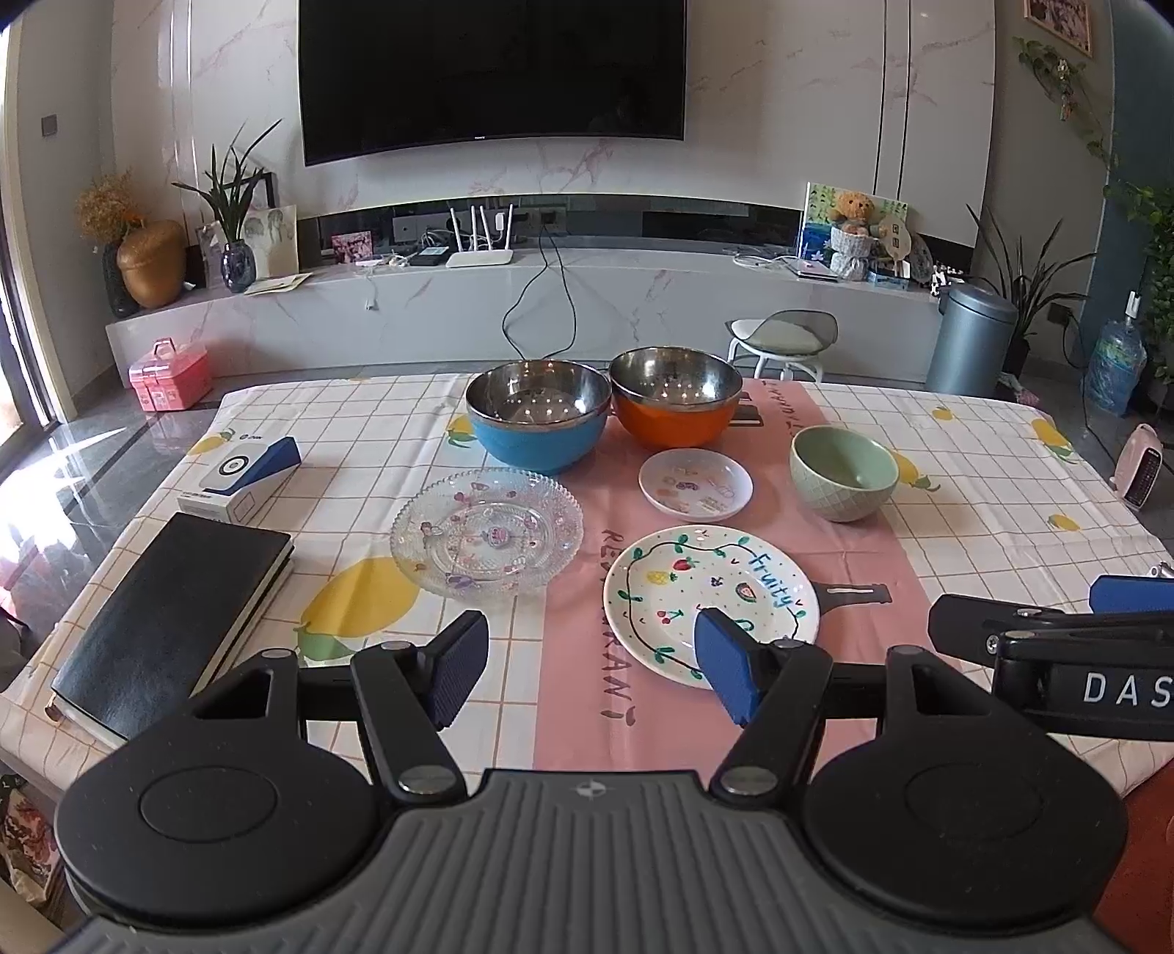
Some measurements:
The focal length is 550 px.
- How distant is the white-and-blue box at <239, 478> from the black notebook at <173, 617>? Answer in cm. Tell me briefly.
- Somewhere around 16.2 cm.
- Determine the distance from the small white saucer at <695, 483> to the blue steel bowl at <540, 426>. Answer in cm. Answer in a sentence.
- I get 14.6 cm.
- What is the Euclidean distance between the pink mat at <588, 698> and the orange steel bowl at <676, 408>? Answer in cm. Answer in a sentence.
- The distance is about 24.8 cm.
